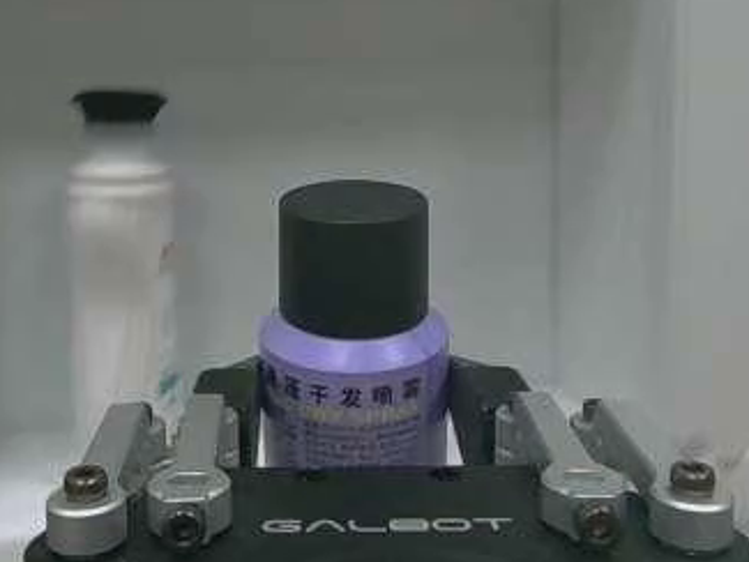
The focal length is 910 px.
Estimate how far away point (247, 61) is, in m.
0.371
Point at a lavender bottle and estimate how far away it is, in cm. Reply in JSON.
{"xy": [356, 346], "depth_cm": 19.4}
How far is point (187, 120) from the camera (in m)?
0.370
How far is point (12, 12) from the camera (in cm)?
35.5
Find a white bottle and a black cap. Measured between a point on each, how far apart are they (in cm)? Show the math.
White bottle: at (118, 192), depth ≈ 31.5 cm
Black cap: at (356, 236), depth ≈ 19.0 cm
Offset in the image plane ≈ 7.7 cm
Depth offset = 31.5 − 19.0 = 12.5 cm
Straight-line distance = √(offset in the image plane² + depth offset²) = √(7.7² + 12.5²) = 14.7 cm
